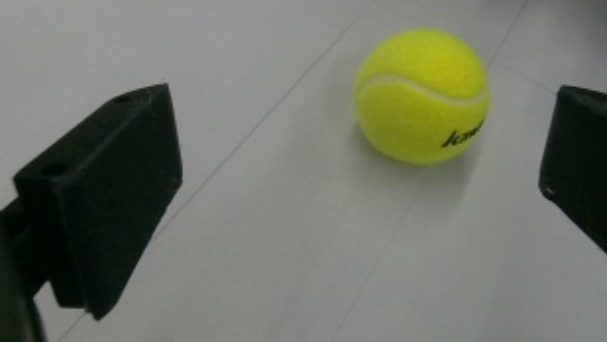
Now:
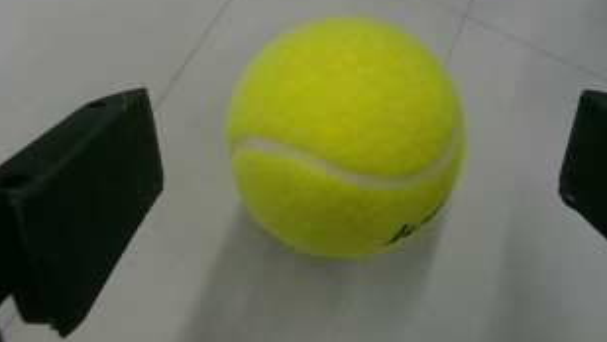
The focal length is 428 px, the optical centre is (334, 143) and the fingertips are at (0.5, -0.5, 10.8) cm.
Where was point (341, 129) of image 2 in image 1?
[428, 69]
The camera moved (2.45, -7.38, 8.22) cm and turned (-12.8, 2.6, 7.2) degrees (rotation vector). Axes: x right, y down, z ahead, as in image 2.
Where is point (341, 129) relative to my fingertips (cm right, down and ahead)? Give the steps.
Same point in image 1: (428, 69)
Lens distortion: small
Corrected for the turn = (428, 69) rotated by (12.8, -2.6, -7.2) degrees = (397, -45)
Disparity in y = -45 − 129 = -174 px
Pixels from centre = -45 − 143 = -188 px
Depth = (focal length × move down − pixels from centre × move ahead) ÷ disparity = (428 × (-7.38) − (-188) × 8.22) ÷ (-174) = (-3158.64 − (-1545.36)) ÷ (-174) = -1613.28 ÷ (-174) = 9.3 cm
Right of the camera = (x − centre x) × depth ÷ focal length = (341 − 334) × 9.3 ÷ 428 = 0.2 cm
Down from the camera = (y − centre y) × depth ÷ focal length = (129 − 143) × 9.3 ÷ 428 = -0.3 cm
Offset = (right, down, depth) − fingertips = (0.2, -0.3, 9.3) − (0.5, -0.5, 10.8) = (-0.3, 0.2, -1.5) cm
Between the fingers? yes
